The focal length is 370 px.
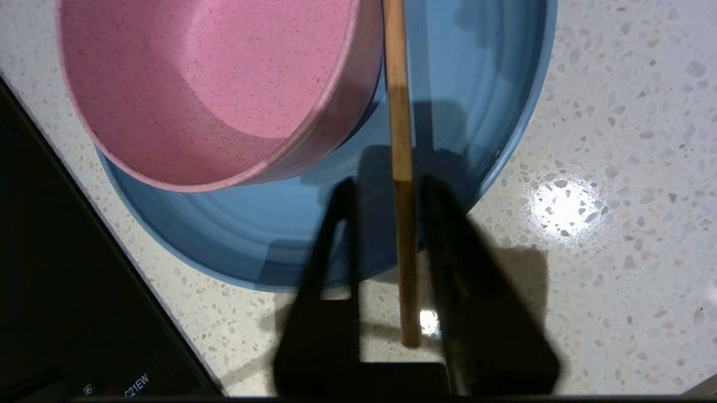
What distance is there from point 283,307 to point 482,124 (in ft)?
0.397

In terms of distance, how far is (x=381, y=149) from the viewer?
153 millimetres

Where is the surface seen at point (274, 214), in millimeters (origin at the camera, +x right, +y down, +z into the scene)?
(-39, 4, 169)

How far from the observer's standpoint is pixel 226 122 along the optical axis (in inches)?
6.69

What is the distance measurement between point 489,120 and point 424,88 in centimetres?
2.9

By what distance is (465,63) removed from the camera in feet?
0.447

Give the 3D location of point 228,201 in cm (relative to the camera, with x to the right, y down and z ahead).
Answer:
(-6.2, -0.3, 17.4)

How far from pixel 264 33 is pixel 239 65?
0.018 meters

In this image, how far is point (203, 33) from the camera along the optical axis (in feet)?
0.570

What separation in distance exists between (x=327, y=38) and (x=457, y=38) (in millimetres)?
54

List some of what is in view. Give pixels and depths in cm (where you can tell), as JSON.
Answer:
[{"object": "speckled white stone countertop", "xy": [616, 168]}, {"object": "deep matte pink bowl", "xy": [213, 89], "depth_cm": 17.2}, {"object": "flat round light-blue plate", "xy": [475, 111], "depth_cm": 13.4}]

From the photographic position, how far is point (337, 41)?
0.501 feet

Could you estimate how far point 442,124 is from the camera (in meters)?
0.140

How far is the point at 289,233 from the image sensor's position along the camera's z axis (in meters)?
0.167

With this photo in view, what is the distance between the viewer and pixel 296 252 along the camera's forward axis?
0.163 m
